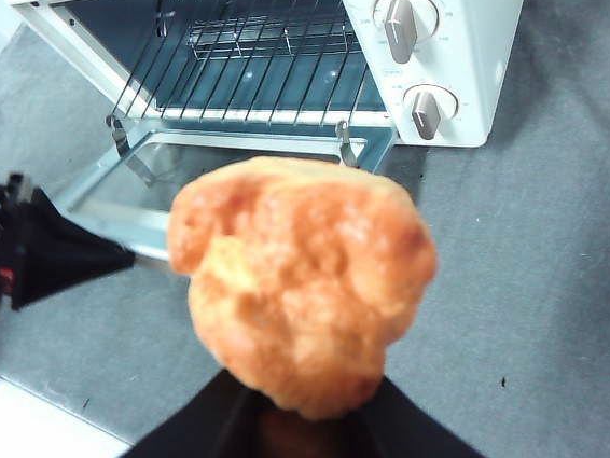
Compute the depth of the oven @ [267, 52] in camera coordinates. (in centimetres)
~51.3 cm
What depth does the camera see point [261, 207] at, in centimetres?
~8.5 cm
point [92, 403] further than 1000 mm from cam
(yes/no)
no
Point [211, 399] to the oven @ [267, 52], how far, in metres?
~0.478 m
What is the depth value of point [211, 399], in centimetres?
~8.8 cm
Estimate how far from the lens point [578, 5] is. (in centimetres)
~41.2 cm
